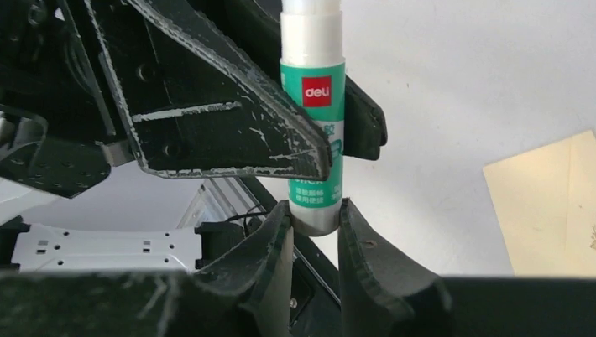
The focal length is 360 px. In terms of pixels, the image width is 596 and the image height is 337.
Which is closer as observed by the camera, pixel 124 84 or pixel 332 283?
pixel 332 283

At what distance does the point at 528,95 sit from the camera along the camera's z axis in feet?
1.30

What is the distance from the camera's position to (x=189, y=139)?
13.7cm

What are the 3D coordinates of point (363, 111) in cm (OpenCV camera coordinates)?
(2.1, -1.8, 11.6)

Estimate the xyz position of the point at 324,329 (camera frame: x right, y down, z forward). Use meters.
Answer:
(0.036, 0.218, 0.489)

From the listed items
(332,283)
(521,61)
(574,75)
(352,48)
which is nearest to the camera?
(332,283)

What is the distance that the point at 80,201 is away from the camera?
2.371ft

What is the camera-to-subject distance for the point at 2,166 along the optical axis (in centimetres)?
24.2

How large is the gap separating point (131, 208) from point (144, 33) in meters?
0.73

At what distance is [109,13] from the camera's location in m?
0.13

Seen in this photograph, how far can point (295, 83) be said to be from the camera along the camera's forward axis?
0.11 m

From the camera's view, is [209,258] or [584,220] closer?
[584,220]

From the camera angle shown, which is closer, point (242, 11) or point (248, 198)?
point (242, 11)

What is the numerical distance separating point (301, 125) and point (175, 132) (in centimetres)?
6.0

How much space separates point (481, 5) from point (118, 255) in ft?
1.86

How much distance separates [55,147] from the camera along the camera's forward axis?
0.756 feet

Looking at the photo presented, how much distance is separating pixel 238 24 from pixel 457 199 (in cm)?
36.1

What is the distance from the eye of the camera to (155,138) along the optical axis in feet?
0.46

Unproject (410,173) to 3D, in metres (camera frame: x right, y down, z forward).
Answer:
(0.149, 0.006, 0.473)

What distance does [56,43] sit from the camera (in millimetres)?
197

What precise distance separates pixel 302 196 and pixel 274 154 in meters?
0.02

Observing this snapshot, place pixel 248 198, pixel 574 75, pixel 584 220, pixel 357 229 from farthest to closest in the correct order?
1. pixel 248 198
2. pixel 574 75
3. pixel 584 220
4. pixel 357 229

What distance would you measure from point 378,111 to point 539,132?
1.159 ft
